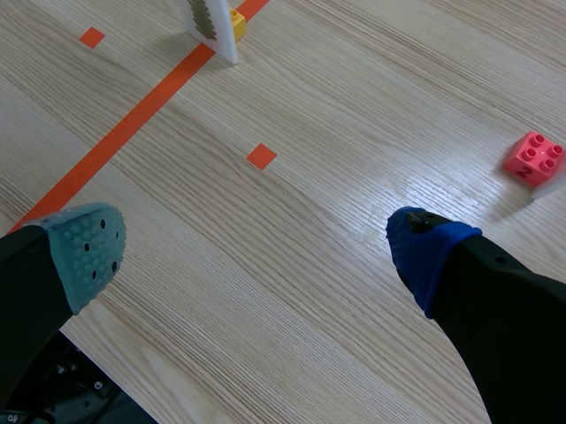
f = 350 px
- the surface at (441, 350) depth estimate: 257 mm.
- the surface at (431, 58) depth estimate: 339 mm.
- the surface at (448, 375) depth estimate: 252 mm.
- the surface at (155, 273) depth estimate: 270 mm.
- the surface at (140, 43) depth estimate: 337 mm.
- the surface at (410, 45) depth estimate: 343 mm.
